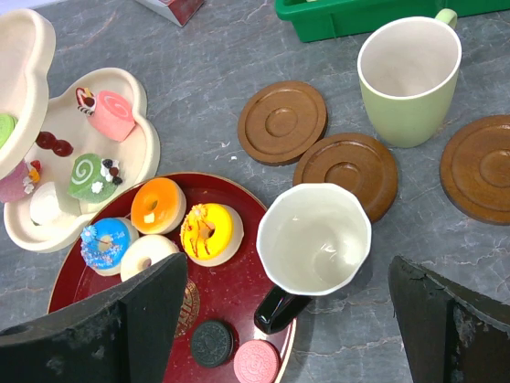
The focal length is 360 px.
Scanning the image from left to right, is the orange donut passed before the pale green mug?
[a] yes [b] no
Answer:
a
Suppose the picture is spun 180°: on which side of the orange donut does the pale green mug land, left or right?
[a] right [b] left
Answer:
b
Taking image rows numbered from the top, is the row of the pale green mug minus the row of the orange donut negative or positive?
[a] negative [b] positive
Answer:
a
